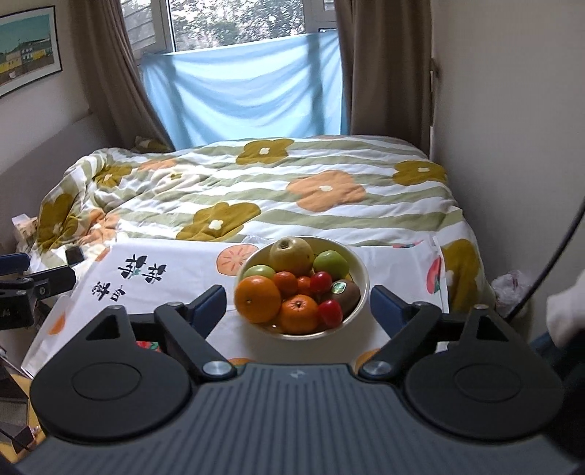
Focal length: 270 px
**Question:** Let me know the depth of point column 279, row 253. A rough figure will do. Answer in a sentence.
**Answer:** In this image, the depth of point column 279, row 253 is roughly 41 centimeters.

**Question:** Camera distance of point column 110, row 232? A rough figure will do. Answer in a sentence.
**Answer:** The camera is separated from point column 110, row 232 by 95 centimeters.

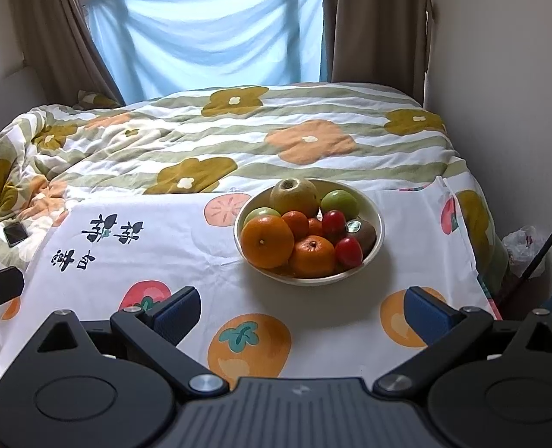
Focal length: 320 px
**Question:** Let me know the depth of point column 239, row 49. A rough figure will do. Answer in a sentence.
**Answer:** In this image, the depth of point column 239, row 49 is roughly 154 centimeters.

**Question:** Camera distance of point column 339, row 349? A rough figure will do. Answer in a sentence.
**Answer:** The camera is separated from point column 339, row 349 by 33 centimeters.

